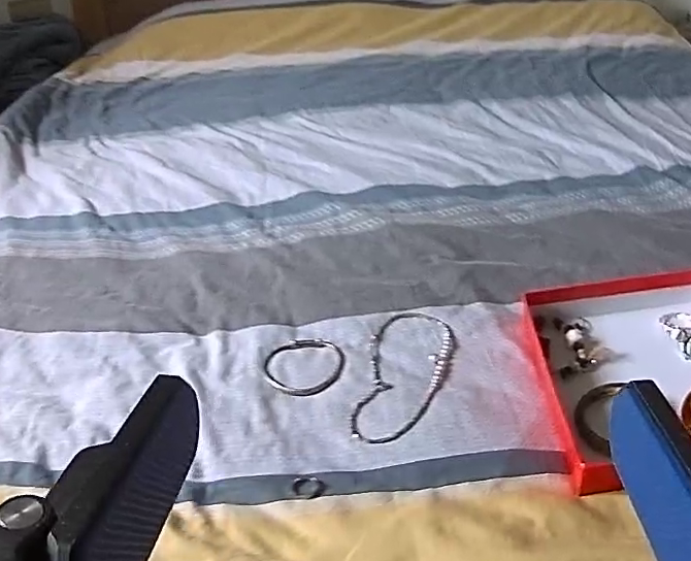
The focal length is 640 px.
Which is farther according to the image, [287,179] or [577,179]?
[287,179]

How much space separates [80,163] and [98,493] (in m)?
1.04

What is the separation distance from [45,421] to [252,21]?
1.27 m

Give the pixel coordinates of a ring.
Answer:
[308, 486]

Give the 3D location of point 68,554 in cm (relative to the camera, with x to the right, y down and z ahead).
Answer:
(-3.8, 3.8, 7.6)

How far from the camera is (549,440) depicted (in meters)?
0.47

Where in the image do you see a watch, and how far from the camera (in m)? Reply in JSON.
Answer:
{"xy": [688, 338], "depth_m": 0.521}

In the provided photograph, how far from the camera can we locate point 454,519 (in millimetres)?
411

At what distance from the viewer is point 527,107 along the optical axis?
1.05 meters

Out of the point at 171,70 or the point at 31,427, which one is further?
the point at 171,70

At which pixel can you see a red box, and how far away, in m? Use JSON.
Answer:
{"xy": [627, 285], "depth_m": 0.560}

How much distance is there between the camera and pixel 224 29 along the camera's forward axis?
1.51 meters

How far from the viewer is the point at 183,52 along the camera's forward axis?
1.48m

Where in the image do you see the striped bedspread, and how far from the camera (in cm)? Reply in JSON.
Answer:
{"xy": [286, 173], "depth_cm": 89.9}

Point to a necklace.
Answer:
[406, 374]

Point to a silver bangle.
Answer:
[300, 366]

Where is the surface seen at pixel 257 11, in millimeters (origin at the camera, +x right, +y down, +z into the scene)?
(-240, -689, 1537)

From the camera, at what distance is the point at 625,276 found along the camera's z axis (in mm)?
616

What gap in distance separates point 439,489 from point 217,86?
1089mm

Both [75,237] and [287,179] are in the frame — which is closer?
[75,237]

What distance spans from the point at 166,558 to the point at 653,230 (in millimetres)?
611

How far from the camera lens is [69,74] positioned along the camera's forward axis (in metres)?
1.46

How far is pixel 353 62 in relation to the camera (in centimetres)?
135.1
